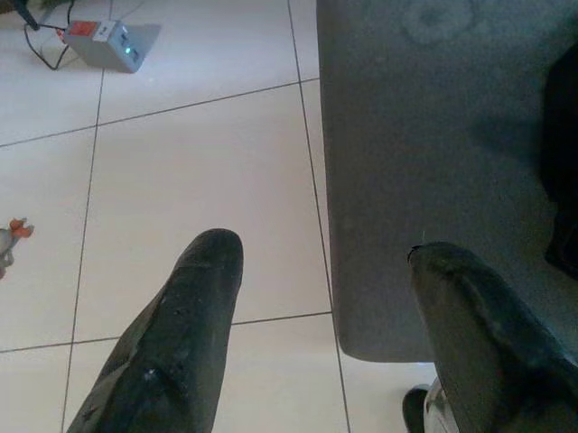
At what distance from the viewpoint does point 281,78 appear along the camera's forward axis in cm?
95.9

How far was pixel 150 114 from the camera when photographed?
1002mm

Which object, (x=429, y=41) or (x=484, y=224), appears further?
(x=429, y=41)

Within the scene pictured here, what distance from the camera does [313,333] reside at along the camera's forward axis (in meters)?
0.73

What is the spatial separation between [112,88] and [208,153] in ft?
1.34

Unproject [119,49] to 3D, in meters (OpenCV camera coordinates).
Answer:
(-0.463, -0.461, 0.998)

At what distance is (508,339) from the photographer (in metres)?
0.06

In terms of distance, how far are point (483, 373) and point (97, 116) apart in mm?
1177

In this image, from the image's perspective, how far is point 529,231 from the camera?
34.4cm

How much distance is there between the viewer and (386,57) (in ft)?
1.47

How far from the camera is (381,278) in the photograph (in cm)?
37.3

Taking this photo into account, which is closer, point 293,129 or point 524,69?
point 524,69

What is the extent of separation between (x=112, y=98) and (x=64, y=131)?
0.543 ft

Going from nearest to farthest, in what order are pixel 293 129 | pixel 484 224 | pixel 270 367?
pixel 484 224, pixel 270 367, pixel 293 129

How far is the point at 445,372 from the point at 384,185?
1.086 ft

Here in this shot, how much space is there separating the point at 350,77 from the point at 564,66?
22.7 cm

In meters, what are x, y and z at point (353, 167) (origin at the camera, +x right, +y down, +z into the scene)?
(0.075, -0.056, 0.417)

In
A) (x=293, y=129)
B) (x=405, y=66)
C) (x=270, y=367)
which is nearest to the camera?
(x=405, y=66)

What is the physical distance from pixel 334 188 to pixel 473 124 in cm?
16.5

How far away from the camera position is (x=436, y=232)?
1.208 ft

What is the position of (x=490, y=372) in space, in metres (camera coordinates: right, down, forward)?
(0.036, 0.027, 0.063)

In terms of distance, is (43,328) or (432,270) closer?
(432,270)

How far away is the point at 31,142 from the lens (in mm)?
1056
